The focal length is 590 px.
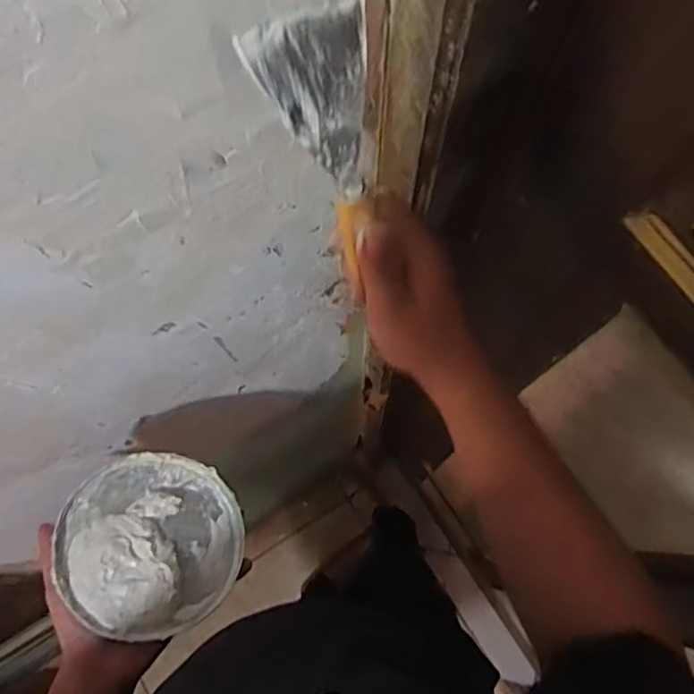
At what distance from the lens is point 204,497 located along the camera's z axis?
54.3 centimetres

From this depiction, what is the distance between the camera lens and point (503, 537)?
0.443 metres

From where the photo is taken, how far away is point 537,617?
423 millimetres

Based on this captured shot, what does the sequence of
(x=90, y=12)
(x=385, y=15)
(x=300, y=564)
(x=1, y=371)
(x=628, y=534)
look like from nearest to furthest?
(x=90, y=12), (x=385, y=15), (x=1, y=371), (x=628, y=534), (x=300, y=564)

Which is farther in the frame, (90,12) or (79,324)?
(79,324)

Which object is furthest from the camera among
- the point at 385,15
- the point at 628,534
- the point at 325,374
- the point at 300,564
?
the point at 300,564

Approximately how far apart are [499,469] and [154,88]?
326 mm

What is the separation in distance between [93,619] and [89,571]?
0.121ft

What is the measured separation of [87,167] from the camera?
0.298 m

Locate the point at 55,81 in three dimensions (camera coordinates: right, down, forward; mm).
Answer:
(-122, -112, 249)

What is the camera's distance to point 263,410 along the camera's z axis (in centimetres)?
88.8

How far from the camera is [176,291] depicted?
442 mm

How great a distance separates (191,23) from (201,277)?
0.211 metres

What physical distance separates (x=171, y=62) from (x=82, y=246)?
12.3 centimetres

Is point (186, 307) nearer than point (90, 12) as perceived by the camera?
No

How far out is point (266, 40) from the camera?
9.71 inches

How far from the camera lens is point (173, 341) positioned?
1.668 feet

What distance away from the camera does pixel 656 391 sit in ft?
1.498

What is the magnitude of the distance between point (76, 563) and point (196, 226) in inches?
11.56

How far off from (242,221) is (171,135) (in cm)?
10.7

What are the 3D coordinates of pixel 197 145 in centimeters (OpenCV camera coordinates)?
(-8.3, -11.1, 32.7)

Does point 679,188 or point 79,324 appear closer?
point 679,188

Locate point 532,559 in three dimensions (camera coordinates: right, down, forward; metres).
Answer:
(0.135, 0.154, 0.430)
